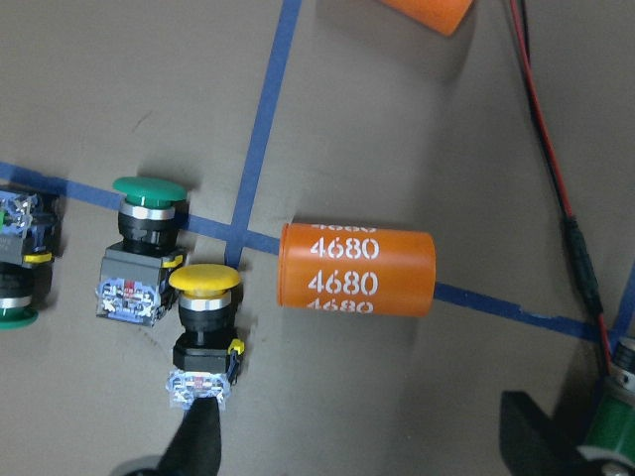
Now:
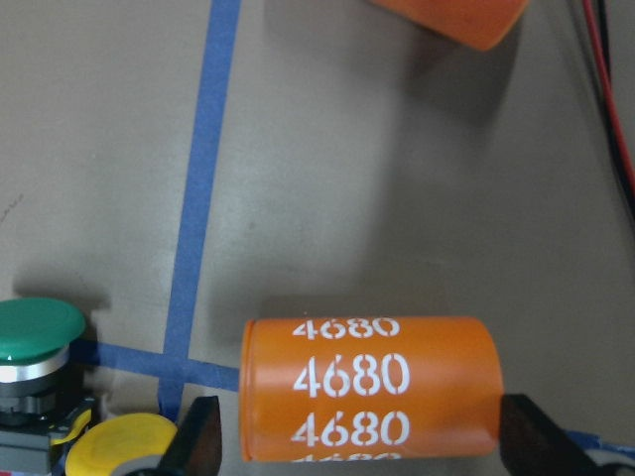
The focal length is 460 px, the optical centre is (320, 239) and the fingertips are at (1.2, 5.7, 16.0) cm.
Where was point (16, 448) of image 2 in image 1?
[140, 266]
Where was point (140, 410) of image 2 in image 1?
[212, 262]
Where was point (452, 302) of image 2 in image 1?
[420, 204]
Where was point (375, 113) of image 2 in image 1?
[382, 74]
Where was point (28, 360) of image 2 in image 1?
[154, 207]
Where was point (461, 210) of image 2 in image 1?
[432, 141]
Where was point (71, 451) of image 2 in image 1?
[172, 274]
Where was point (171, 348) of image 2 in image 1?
[236, 221]
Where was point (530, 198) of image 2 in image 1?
[476, 134]
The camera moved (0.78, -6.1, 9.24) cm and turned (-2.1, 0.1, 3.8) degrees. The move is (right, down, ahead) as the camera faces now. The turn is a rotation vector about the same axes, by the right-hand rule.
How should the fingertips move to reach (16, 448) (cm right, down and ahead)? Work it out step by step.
In image 1: (140, 266)
Lens distortion: small
With the camera's turn undone = (140, 266) rotated by (2.1, -0.1, -3.8) degrees = (141, 261)
Parallax in y = 261 - 448 = -187 px
Pixels from centre = 261 - 239 = 22 px
Depth = (focal length × move down - pixels from centre × move ahead) / parallax = (460 × (-6.1) - 22 × 9.24) / (-187) = (-2806 - 203.28) / (-187) = -3009.28 / (-187) = 16.1 cm
Right of the camera = (x - centre x) × depth / focal length = (16 - 320) × 16.1 / 460 = -10.6 cm
Down from the camera = (y - centre y) × depth / focal length = (448 - 239) × 16.1 / 460 = 7.3 cm
Offset = (right, down, depth) - fingertips = (-10.6, 7.3, 16.1) - (1.2, 5.7, 16.0) = (-11.8, 1.6, 0.1) cm
Between the fingers? no
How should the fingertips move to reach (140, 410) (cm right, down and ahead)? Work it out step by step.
In image 1: (212, 262)
Lens distortion: small
With the camera's turn undone = (212, 262) rotated by (2.1, -0.1, -3.8) degrees = (213, 252)
Parallax in y = 252 - 410 = -158 px
Pixels from centre = 252 - 239 = 13 px
Depth = (focal length × move down - pixels from centre × move ahead) / parallax = (460 × (-6.1) - 13 × 9.24) / (-158) = (-2806 - 120.12) / (-158) = -2926.12 / (-158) = 18.5 cm
Right of the camera = (x - centre x) × depth / focal length = (140 - 320) × 18.5 / 460 = -7.2 cm
Down from the camera = (y - centre y) × depth / focal length = (410 - 239) × 18.5 / 460 = 6.9 cm
Offset = (right, down, depth) - fingertips = (-7.2, 6.9, 18.5) - (1.2, 5.7, 16.0) = (-8.4, 1.2, 2.5) cm
Between the fingers? no
